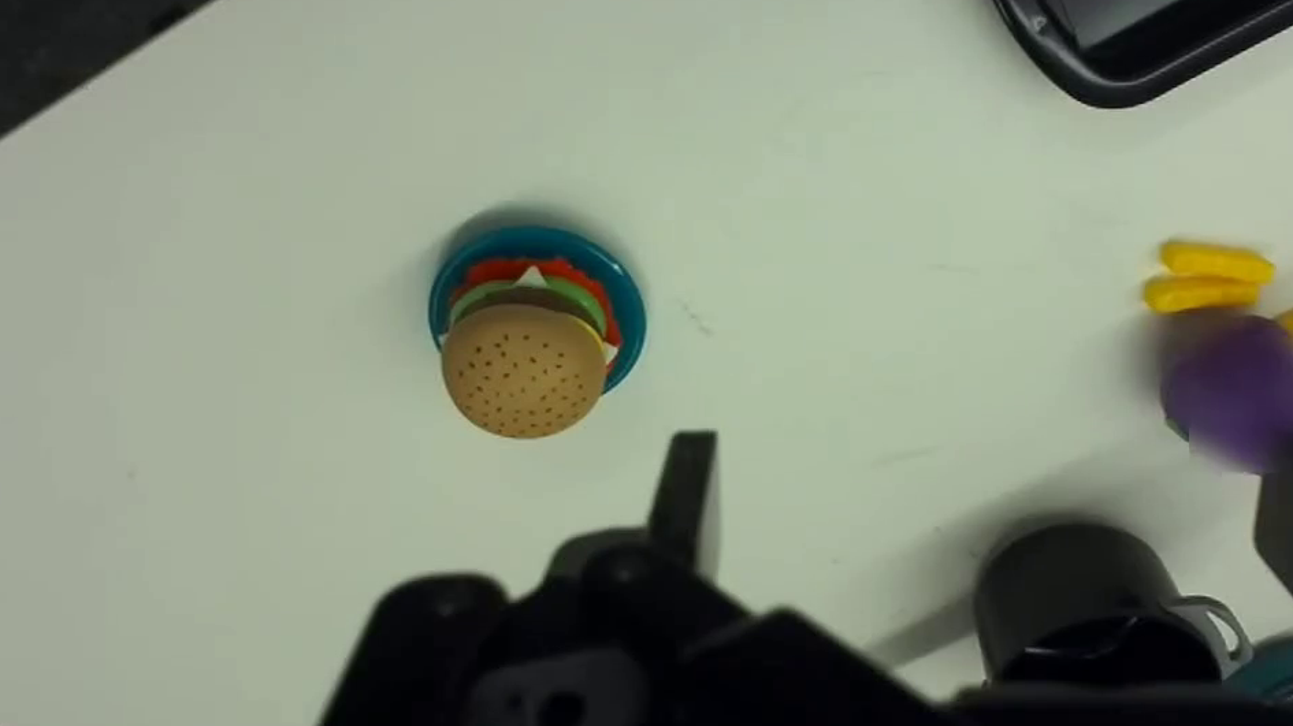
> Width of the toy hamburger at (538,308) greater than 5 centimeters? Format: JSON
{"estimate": true}
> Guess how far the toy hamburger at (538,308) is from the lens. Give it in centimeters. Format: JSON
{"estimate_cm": 42.3}
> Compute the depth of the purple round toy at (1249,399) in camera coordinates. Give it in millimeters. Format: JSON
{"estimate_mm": 465}
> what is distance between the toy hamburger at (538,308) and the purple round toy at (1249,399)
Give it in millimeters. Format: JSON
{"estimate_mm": 324}
